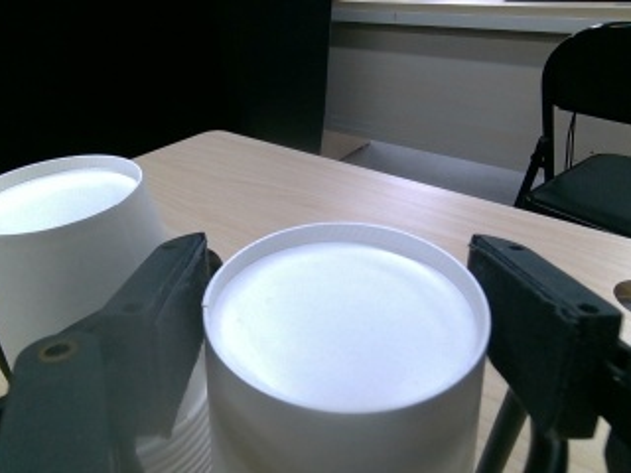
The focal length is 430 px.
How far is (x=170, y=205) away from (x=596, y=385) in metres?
0.413

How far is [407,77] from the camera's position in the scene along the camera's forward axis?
1.492 m

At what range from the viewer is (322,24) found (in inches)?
51.17

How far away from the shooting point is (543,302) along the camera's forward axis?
2.90 inches

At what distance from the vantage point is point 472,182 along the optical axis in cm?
150.5

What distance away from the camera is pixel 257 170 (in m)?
0.501

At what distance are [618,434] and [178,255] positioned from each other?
80mm

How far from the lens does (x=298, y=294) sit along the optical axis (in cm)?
8.3

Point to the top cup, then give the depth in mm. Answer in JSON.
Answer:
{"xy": [346, 326], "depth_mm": 76}

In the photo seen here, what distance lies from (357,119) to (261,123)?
0.497 m

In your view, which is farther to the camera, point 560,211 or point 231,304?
point 560,211

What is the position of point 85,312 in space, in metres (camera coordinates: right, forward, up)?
(-0.067, 0.121, -0.022)

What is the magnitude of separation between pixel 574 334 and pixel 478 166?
5.468 ft

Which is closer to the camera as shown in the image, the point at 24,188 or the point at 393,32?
the point at 24,188

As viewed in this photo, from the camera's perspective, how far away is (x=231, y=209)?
0.423 metres

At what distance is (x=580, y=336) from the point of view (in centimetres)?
6.6

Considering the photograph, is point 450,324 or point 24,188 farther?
point 24,188

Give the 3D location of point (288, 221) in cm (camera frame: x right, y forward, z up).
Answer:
(-2.5, 40.2, 1.4)
